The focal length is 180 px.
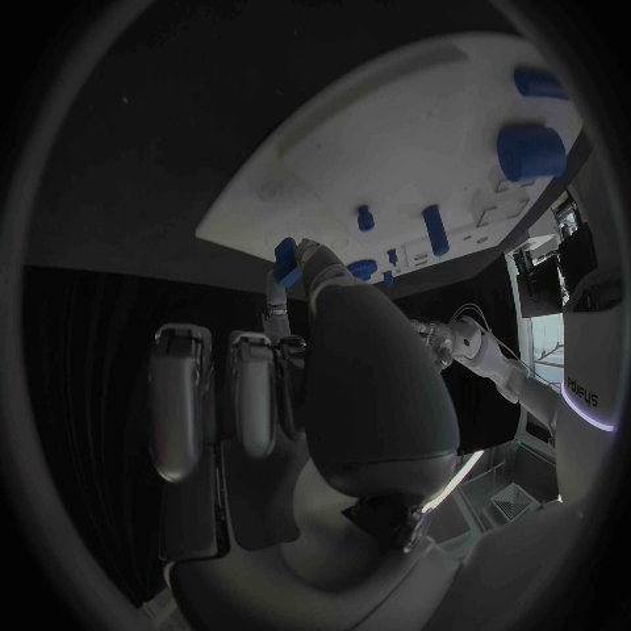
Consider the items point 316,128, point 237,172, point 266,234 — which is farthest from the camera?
point 266,234

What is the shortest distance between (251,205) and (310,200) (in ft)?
0.165

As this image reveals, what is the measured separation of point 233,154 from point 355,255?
0.672 ft

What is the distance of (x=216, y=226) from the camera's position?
145mm

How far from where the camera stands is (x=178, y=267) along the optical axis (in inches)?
7.79

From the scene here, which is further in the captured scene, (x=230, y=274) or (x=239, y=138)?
(x=230, y=274)

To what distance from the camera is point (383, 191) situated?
4.57 inches

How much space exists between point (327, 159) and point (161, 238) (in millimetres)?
176

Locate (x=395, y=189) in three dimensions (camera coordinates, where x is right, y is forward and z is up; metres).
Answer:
(0.064, 0.115, 0.077)

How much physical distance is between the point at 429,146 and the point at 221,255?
8.91 inches

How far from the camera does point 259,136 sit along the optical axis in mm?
84

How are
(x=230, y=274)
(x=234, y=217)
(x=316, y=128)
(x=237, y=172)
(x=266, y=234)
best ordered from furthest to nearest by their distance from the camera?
(x=230, y=274) → (x=266, y=234) → (x=234, y=217) → (x=237, y=172) → (x=316, y=128)

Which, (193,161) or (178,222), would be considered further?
(178,222)

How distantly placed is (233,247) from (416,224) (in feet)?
0.671

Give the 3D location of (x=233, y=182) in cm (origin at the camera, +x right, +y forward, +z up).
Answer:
(-5.7, 10.7, 7.7)

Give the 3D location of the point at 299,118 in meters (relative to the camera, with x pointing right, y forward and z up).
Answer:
(-0.007, 0.075, 0.088)

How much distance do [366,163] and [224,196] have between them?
0.105 metres

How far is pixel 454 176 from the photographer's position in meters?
0.096

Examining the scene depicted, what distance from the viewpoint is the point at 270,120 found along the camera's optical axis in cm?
7.7

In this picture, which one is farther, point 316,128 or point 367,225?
point 367,225

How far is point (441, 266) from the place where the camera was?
37.1cm

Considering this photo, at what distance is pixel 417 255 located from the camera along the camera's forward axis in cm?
26.6

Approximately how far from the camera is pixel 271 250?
208mm
